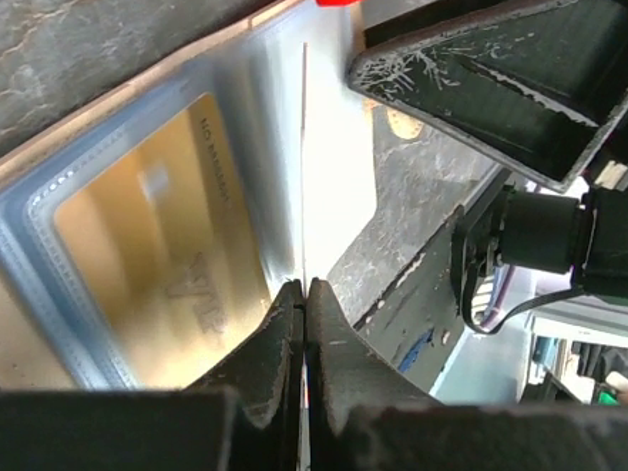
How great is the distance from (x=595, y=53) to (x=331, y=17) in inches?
3.27

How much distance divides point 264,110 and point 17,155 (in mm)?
73

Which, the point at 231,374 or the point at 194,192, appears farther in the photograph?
the point at 194,192

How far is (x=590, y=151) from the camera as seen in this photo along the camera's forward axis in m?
0.174

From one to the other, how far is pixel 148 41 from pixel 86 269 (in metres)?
0.056

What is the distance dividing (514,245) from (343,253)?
0.242 meters

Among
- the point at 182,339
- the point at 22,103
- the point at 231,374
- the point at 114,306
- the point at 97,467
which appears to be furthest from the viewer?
the point at 182,339

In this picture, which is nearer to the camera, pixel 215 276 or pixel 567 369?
pixel 215 276

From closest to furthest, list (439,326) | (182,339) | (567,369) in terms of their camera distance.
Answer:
(182,339)
(439,326)
(567,369)

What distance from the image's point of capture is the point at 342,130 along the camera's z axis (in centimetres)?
19.9

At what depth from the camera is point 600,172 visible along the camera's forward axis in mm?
182

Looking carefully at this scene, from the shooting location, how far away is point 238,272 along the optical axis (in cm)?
16.8

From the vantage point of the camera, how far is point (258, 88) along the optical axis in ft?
0.519

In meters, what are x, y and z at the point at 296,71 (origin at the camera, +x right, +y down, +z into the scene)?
(-0.005, -0.050, 0.170)

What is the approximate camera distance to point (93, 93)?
0.397 ft

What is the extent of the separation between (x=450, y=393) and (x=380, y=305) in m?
0.198

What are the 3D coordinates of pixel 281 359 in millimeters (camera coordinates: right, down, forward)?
(-5, 21, 93)

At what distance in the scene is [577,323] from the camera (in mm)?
757

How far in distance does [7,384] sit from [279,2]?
0.403 feet

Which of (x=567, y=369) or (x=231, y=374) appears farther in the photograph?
(x=567, y=369)

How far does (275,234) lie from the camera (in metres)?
0.181

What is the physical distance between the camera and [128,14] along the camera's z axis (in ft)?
0.412

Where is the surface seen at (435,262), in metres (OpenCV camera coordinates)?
(0.078, 0.017, 0.360)
